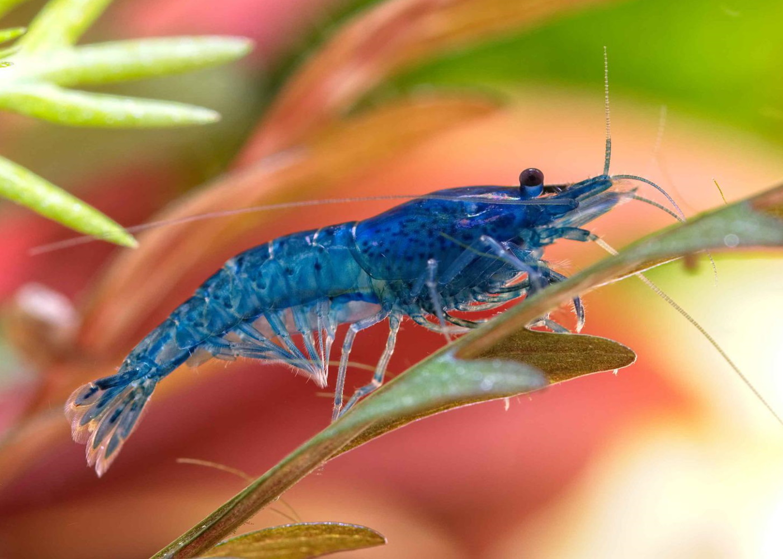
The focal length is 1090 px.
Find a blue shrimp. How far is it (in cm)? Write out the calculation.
Position in the image: (356, 290)
Endpoints: (65, 408), (647, 183)
Span in pixels = √((647 - 65)² + (408 - 183)²) = 624 px
Physical span ≈ 2.4 cm
Distance from the camera = focal length · physical span / span in pixels = 1090 · 2.4 / 624 = 4.2 cm
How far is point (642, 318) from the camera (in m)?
0.05
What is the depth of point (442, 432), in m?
0.05
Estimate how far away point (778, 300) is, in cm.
5.3
